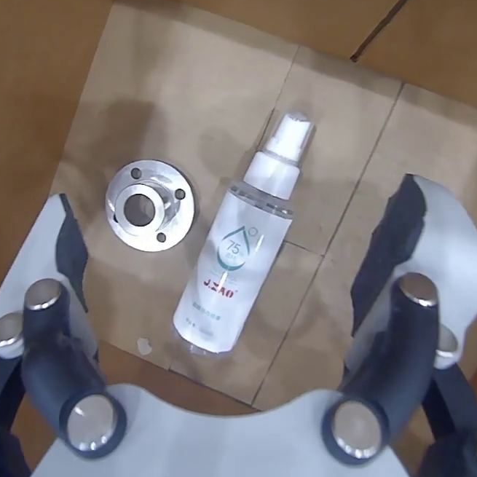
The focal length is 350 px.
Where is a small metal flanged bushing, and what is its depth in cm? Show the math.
Position in the image: (149, 200)
Opposite edges: (150, 159), (150, 251)
Size in the image = 251 - 159 = 92 px
Physical size ~ 5.5 cm
Depth = focal length * physical size / size in the image = 350 * 5.5 / 92 = 20.9 cm
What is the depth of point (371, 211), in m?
0.202
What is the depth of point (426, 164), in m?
0.195
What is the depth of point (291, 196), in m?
0.206
